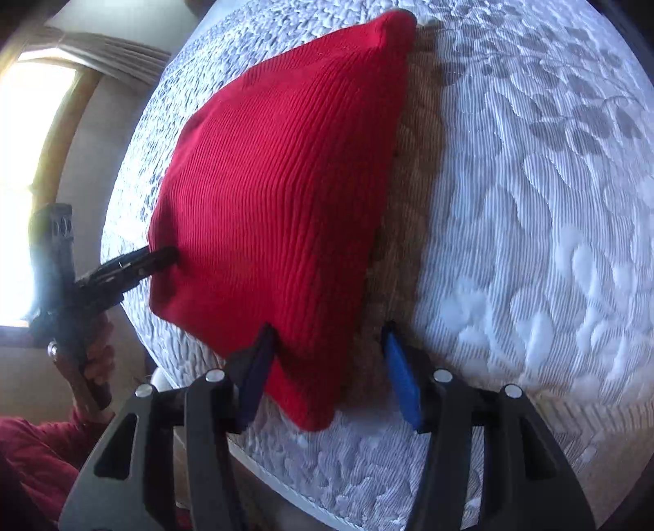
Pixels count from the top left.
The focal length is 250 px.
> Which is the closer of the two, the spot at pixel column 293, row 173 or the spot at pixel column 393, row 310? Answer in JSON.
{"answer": "spot at pixel column 293, row 173"}
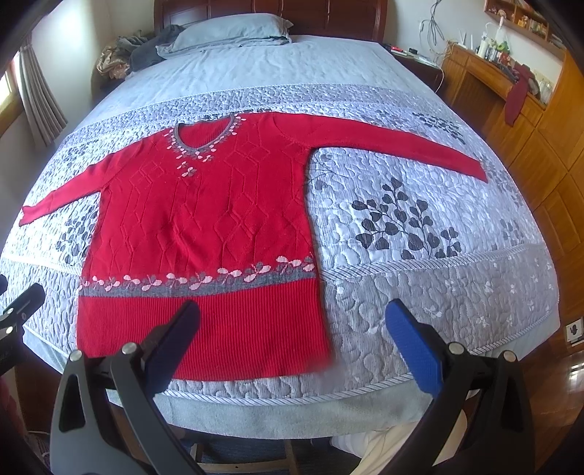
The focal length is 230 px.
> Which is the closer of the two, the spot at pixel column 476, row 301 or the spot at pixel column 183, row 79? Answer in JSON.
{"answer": "spot at pixel column 476, row 301"}
